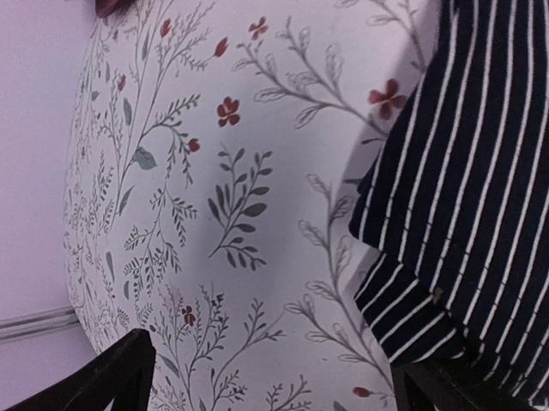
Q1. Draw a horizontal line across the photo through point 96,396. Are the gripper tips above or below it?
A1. Above

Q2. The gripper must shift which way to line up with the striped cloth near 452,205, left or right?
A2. Right

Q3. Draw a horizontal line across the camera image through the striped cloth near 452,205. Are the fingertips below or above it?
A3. Below

